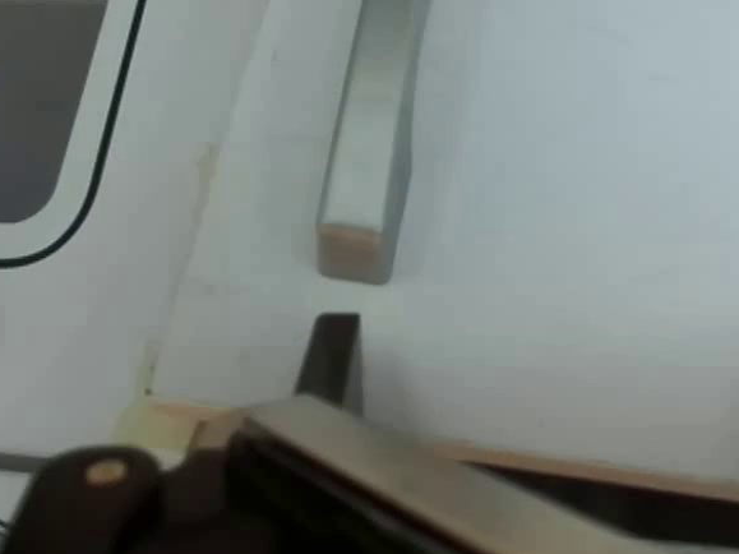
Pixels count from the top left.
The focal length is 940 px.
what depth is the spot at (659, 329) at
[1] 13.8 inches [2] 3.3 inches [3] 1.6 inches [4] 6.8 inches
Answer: [4] 6.8 inches
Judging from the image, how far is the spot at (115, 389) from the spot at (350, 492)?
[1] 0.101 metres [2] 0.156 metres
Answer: [2] 0.156 metres
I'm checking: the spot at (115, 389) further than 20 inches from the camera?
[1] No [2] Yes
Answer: [1] No
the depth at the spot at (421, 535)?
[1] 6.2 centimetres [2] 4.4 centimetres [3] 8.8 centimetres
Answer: [3] 8.8 centimetres
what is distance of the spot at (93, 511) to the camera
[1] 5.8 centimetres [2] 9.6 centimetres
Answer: [2] 9.6 centimetres
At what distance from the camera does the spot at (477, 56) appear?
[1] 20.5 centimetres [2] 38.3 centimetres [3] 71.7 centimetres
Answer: [1] 20.5 centimetres
